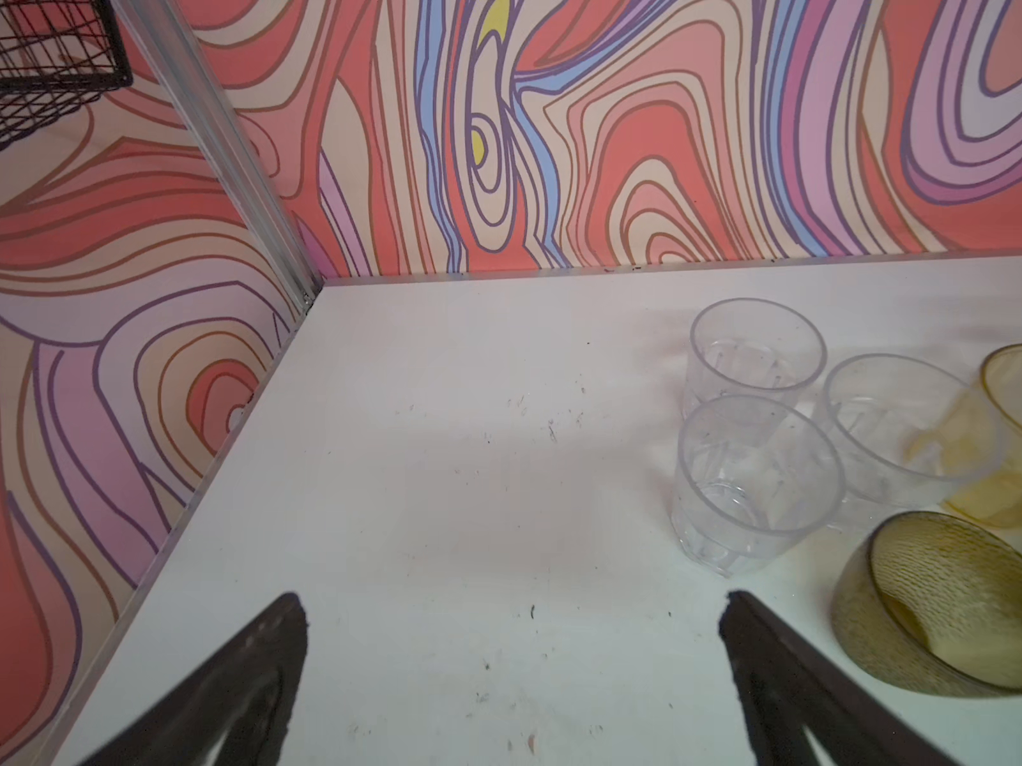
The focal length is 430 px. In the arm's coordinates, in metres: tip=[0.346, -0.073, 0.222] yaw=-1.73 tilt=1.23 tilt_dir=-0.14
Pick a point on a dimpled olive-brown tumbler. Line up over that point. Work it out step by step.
Dimpled olive-brown tumbler: at (950, 620)
Going straight down, the gripper lands at: (540, 738)
Error right in the picture ≈ 0.226 m
Error up in the picture ≈ 0.040 m
Picture right, in the arm's axes = (cos(yaw), sin(yaw)) = (cos(-1.73), sin(-1.73)) = (-0.159, -0.987)
Picture up, in the arm's axes = (-sin(yaw), cos(yaw)) = (0.987, -0.159)
Move = error right · picture right + error up · picture up = 0.226 · (-0.159, -0.987) + 0.040 · (0.987, -0.159) = (0.004, -0.229) m
New position = tip + move = (0.346, -0.073) + (0.004, -0.229) = (0.350, -0.302) m
Distance to move = √(0.004² + (-0.229)²) = 0.229 m
Already lined up (within 0.02 m)? 0.229 ≥ 0.02, so no
